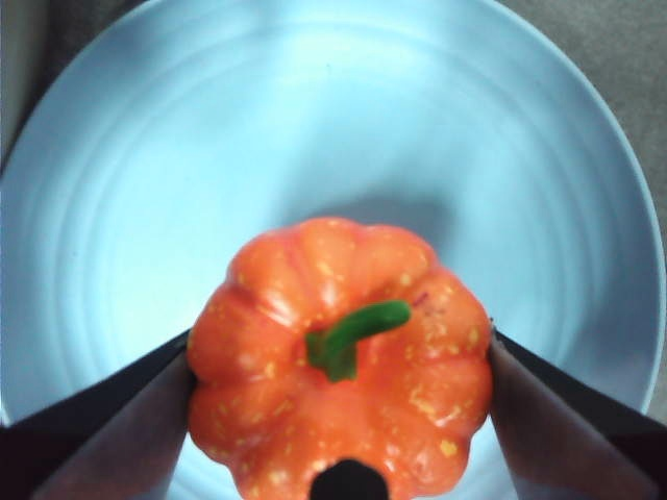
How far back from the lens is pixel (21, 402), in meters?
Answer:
Approximately 0.151 meters.
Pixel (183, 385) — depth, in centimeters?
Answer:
Approximately 11.4 centimeters.
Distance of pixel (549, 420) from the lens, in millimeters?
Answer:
Approximately 99 millimeters.
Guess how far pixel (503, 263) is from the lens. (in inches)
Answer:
Approximately 6.4 inches.
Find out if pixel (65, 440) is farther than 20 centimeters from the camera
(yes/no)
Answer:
No.
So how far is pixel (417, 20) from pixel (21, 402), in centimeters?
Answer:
Approximately 17.4 centimeters.
